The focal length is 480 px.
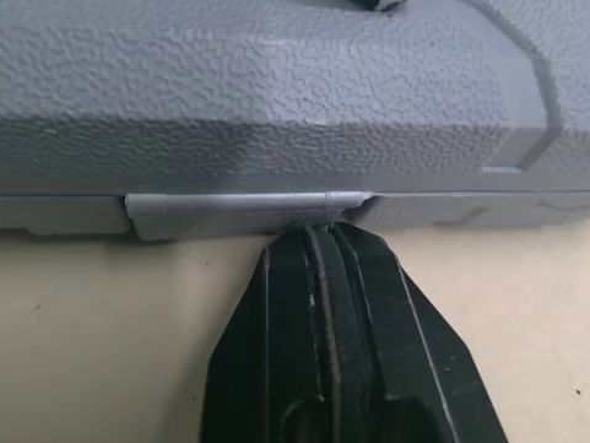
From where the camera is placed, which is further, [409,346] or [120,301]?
[120,301]

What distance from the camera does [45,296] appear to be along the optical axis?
0.277ft

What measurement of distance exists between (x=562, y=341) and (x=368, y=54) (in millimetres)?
81

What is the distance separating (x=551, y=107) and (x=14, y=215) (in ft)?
0.269

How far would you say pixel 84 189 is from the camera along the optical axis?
2.62 inches

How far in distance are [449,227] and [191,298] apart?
0.059 m

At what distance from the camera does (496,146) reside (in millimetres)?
71

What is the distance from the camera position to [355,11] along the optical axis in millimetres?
65

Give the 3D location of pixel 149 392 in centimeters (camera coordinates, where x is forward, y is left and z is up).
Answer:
(8.2, 2.5, -2.9)

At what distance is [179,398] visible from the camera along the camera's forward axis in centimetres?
8.2

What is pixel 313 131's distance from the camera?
0.061m

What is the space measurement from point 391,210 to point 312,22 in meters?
0.037

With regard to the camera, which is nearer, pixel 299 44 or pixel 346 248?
pixel 299 44

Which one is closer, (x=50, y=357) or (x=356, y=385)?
(x=356, y=385)

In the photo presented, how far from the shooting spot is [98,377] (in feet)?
0.266

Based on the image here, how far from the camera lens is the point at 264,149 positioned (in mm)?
63

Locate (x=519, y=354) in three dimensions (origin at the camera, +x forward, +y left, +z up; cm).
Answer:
(10.2, -4.7, -2.8)

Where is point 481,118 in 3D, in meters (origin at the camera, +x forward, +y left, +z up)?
(0.066, -0.026, 0.014)

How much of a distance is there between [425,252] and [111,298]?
0.065 m

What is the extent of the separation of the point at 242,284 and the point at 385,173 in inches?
1.40

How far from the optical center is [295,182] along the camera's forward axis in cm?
7.2
